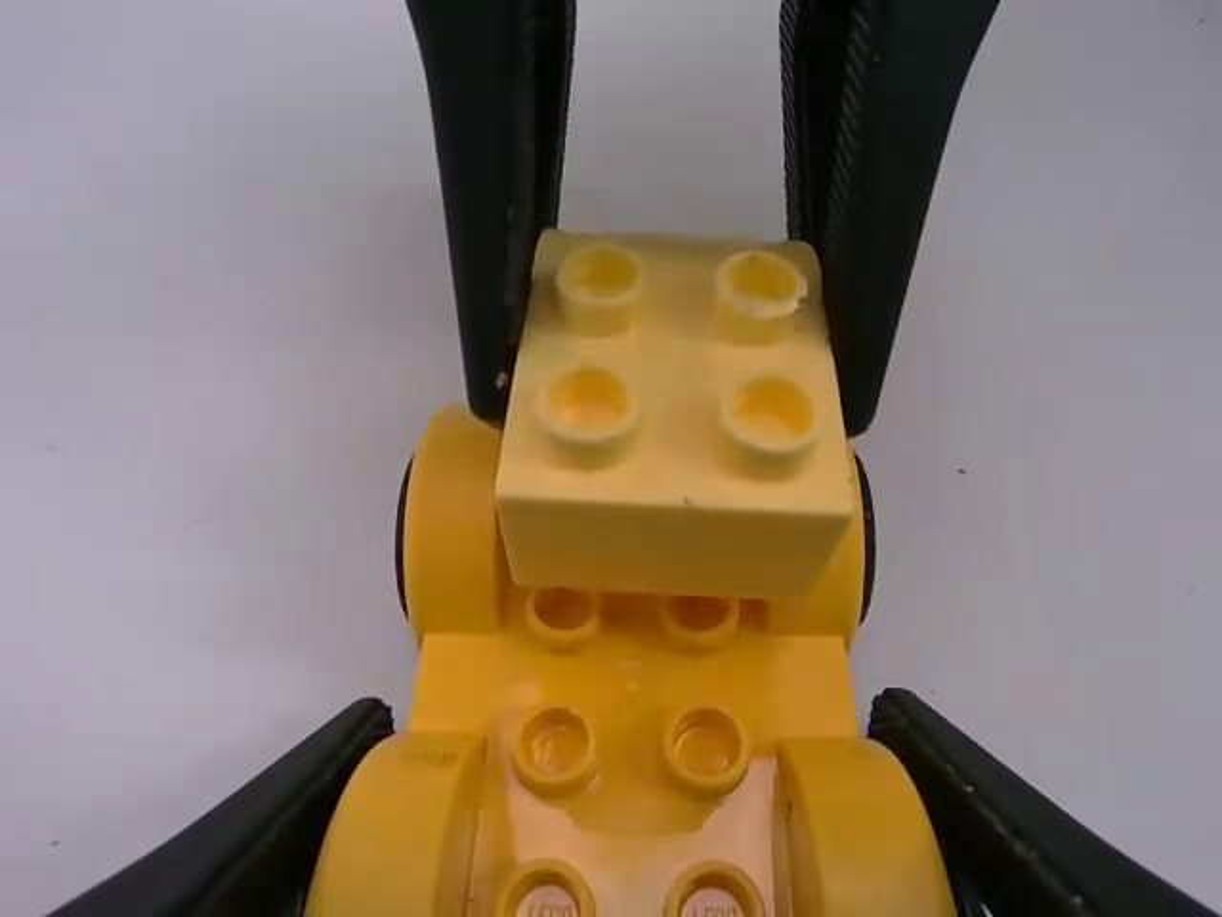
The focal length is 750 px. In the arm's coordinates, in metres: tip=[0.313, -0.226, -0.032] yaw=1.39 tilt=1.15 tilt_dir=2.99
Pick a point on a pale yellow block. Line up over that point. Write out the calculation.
Pale yellow block: pixel (678, 524)
Going straight down, the gripper lands at: (631, 736)
Gap right in the picture ~ 0.006 m
Gap up in the picture ~ 0.006 m
Picture right, in the arm's axes = (cos(yaw), sin(yaw)) = (cos(1.39), sin(1.39)) = (0.180, 0.984)
Picture up, in the arm's axes = (-sin(yaw), cos(yaw)) = (-0.984, 0.180)
Move = gap right * picture right + gap up * picture up = 0.006 * (0.180, 0.984) + 0.006 * (-0.984, 0.180) = (-0.005, 0.007) m
New position = tip + move = (0.313, -0.226) + (-0.005, 0.007) = (0.308, -0.219) m
Length of the move = sqrt((-0.005)**2 + 0.007**2) = 0.009 m
Already lined up (within 0.02 m)? 0.009 < 0.02, so yes
